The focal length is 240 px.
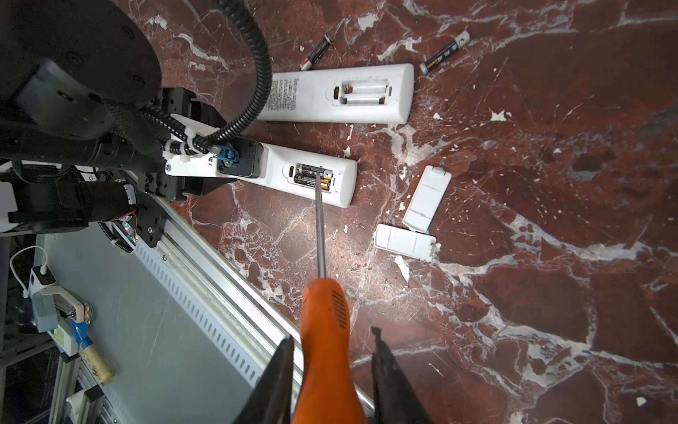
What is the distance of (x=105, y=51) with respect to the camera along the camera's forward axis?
131mm

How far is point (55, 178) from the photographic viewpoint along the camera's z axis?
32.4cm

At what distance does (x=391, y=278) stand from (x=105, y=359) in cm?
68.0

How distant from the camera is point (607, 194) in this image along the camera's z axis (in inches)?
7.36

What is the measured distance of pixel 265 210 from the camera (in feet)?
1.059

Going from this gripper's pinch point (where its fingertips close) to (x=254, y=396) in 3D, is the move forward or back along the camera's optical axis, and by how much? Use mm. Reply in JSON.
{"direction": "back", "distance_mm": 28}

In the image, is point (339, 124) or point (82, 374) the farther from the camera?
point (82, 374)

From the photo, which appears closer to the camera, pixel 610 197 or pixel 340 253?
pixel 610 197

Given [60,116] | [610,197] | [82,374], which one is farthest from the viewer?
[82,374]

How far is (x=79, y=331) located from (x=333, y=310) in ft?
2.494

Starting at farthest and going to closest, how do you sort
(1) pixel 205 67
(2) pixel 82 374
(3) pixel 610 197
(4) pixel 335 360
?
(2) pixel 82 374, (1) pixel 205 67, (3) pixel 610 197, (4) pixel 335 360

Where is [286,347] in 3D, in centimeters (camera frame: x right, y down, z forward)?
(-1.6, 4.5, 8.6)

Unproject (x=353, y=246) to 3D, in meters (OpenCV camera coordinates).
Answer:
(0.027, 0.035, 0.277)

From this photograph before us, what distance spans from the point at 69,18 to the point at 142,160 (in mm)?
117

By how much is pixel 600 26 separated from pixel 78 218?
0.609 meters

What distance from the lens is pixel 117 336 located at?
0.510 meters

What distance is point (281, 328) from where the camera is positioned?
331 millimetres

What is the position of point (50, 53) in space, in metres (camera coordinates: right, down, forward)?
(-0.130, -0.070, 0.111)

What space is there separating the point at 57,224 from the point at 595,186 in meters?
0.599

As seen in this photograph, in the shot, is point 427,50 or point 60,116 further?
point 427,50

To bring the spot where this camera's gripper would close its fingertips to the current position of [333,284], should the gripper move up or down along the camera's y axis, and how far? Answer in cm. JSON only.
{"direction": "up", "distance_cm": 1.9}

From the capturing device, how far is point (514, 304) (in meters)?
0.219

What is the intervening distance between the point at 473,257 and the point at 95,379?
854mm

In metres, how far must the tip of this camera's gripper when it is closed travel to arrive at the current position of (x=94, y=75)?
0.172

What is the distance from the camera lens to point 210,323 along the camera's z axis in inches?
15.15

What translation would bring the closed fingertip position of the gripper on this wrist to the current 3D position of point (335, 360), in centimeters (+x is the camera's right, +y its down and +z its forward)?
(0.3, -0.1, -0.9)

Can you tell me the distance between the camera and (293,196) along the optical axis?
303mm
